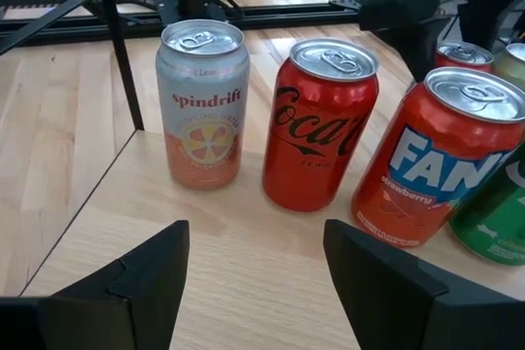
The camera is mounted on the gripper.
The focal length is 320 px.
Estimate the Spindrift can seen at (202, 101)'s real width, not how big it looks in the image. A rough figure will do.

I'd estimate 6 cm.

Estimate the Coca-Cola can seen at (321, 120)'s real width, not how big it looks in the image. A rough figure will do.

I'd estimate 6 cm.

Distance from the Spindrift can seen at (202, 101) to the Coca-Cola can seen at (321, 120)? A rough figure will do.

Around 8 cm, point to point.

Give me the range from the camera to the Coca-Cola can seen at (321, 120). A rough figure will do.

I'd estimate 19 cm.

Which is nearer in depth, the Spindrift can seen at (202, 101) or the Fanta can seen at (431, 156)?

Closer: the Fanta can

